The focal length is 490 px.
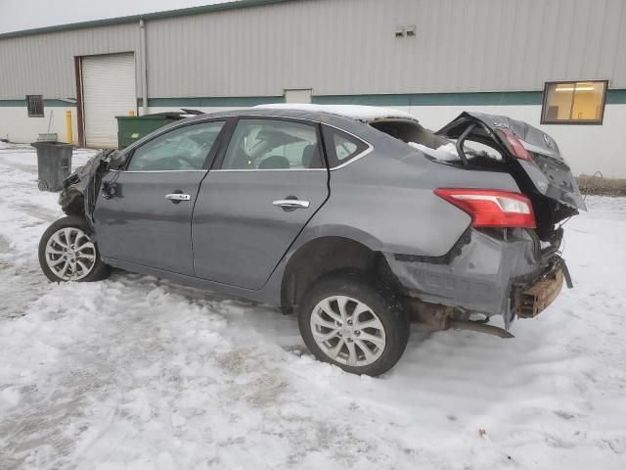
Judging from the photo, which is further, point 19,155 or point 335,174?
point 19,155

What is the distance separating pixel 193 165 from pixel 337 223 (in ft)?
4.55

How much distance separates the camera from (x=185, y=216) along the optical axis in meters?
3.58

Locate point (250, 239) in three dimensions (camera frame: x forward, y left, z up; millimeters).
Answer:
(3287, 417, -30)

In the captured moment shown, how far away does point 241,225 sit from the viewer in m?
3.32

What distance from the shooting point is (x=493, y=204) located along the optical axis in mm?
2568

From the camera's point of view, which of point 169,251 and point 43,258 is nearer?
point 169,251

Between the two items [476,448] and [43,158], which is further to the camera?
[43,158]

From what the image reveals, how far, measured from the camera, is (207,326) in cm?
362

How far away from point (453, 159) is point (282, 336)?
172 centimetres

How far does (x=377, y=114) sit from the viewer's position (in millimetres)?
3533

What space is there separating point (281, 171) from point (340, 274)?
0.79 meters

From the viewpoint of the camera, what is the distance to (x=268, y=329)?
3.67 m

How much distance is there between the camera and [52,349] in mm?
3246

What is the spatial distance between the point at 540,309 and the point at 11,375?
3106mm

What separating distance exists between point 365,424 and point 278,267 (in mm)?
1133

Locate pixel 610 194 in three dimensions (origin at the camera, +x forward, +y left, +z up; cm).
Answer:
(1040, -633, 86)

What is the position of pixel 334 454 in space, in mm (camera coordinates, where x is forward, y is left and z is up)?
(2354, -101, -1056)

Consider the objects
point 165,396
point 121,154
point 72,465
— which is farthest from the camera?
point 121,154

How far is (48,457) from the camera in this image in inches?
90.1

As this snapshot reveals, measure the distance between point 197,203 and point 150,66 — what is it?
15.8m

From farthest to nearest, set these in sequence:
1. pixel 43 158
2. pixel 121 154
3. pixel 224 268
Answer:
pixel 43 158 > pixel 121 154 > pixel 224 268

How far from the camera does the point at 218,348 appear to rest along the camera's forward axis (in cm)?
334
